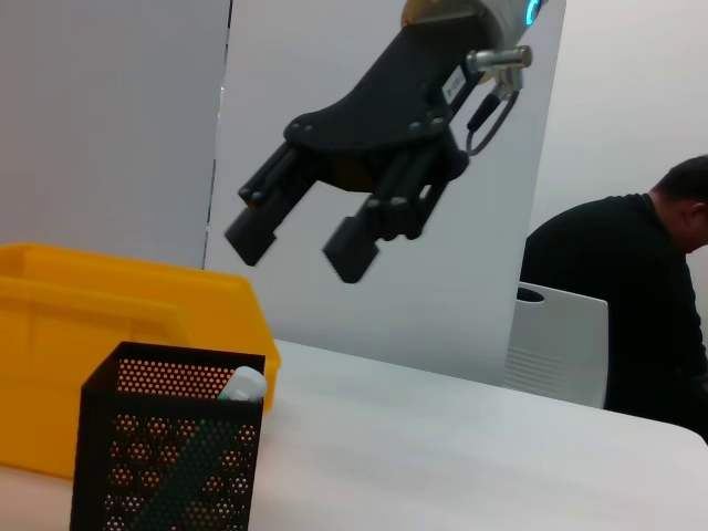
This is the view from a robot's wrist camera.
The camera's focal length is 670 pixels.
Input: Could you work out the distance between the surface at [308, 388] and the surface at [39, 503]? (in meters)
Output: 0.298
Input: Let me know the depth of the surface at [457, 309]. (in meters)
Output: 0.844
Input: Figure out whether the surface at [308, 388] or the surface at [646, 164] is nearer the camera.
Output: surface at [308, 388]
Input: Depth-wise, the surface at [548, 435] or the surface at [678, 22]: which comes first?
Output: surface at [548, 435]
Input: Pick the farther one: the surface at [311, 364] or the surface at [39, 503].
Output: surface at [311, 364]
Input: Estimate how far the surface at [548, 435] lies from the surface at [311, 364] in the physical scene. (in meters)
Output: 0.255
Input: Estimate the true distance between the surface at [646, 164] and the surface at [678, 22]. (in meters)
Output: 0.397
